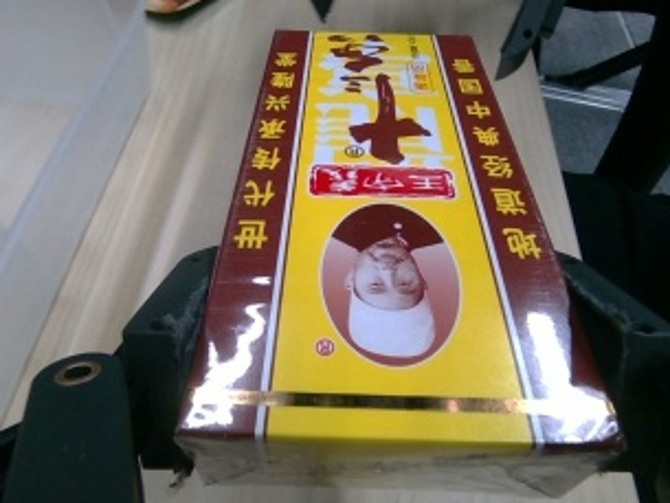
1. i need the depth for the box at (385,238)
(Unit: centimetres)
Maybe 7.9 cm.
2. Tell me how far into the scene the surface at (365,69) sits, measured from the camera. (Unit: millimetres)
The surface at (365,69) sits about 118 mm away.
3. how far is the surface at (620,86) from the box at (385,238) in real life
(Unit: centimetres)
It comes to 171.6 cm.
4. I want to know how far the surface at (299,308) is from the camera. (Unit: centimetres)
It's about 6.8 cm away.
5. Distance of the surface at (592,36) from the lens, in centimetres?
Approximately 160.2 cm.
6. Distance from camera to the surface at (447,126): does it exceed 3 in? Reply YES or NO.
YES
